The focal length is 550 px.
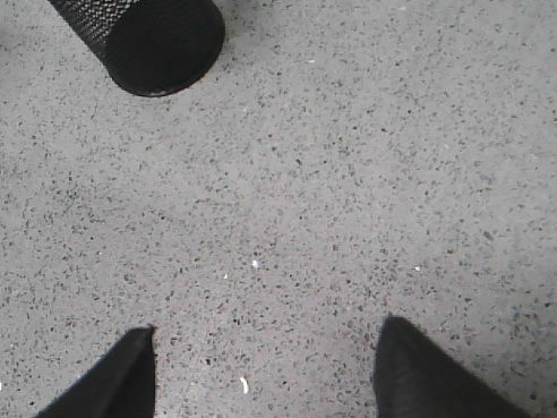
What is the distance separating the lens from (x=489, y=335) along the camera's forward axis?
26.0cm

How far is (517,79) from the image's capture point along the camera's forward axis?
304 millimetres

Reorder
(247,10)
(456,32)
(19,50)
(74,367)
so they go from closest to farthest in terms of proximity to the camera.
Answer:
(74,367)
(456,32)
(247,10)
(19,50)

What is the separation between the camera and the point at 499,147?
0.292 meters

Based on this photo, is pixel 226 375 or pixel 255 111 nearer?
pixel 226 375

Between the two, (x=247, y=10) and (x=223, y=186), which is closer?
(x=223, y=186)

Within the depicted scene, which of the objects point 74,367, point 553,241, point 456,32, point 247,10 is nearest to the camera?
point 553,241

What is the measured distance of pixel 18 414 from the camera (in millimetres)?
294

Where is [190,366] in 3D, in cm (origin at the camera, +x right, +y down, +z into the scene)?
(-4.5, 8.1, 28.4)

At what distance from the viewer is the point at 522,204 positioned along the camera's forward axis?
0.916ft

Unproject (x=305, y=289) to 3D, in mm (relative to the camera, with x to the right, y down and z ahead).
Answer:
(14, 42, 287)

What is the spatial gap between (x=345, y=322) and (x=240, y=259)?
0.215 feet

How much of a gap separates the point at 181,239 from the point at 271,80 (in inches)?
4.36

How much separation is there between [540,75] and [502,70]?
0.063ft

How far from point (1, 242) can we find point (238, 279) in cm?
15.3

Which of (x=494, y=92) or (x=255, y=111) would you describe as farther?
(x=255, y=111)

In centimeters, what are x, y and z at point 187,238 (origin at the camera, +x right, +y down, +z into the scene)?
(-5.1, 1.7, 31.1)

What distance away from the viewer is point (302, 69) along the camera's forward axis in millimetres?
336

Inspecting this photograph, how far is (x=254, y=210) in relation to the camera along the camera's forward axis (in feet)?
1.013

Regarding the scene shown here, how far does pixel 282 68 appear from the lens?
1.114 ft

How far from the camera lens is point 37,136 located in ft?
1.182

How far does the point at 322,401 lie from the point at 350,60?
193 mm

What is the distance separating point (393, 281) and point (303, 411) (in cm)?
7.7
